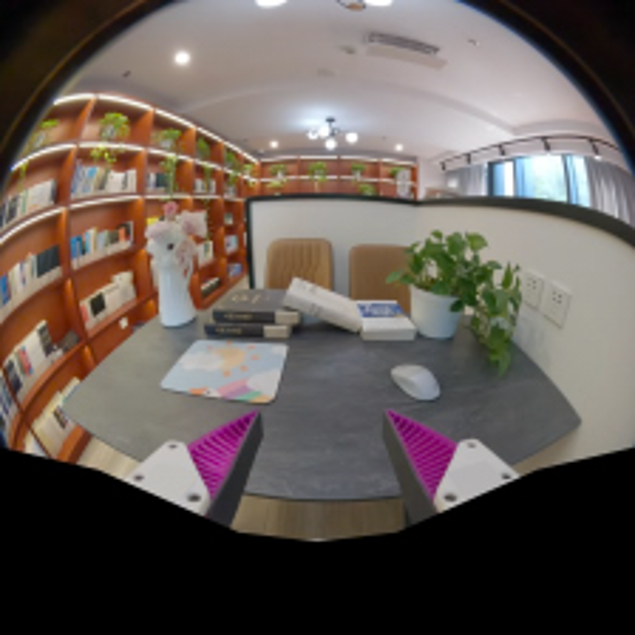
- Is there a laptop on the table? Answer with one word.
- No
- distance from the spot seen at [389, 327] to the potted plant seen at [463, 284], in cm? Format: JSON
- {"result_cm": 21.4}
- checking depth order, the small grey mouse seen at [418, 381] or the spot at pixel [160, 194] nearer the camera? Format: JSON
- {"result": "small grey mouse seen at [418, 381]"}
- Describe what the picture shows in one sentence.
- A gripper with two purple-lined fingers faces a dark grey table holding books, a mouse, a colourful mat, a white vase of flowers and a leafy potted plant, with bookshelves in the background.
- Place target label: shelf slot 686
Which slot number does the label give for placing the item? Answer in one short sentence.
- The label gives slot 686.
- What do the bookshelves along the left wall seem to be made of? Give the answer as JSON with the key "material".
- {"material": "wood"}
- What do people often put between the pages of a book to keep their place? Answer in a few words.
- A bookmark
